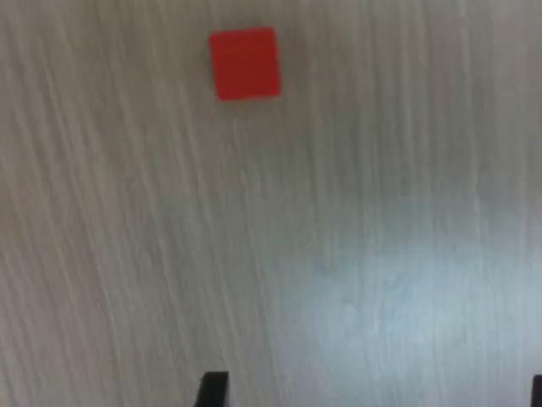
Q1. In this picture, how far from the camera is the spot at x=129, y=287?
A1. About 24.5 cm.

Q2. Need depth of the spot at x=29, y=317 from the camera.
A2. About 24.6 cm.

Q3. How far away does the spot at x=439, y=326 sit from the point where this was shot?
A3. About 25.7 cm.

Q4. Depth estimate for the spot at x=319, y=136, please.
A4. About 23.0 cm.

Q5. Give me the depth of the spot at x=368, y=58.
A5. About 22.3 cm.

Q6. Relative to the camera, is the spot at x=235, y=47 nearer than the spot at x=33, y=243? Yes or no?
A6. Yes.

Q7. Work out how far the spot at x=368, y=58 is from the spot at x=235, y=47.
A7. About 6.2 cm.

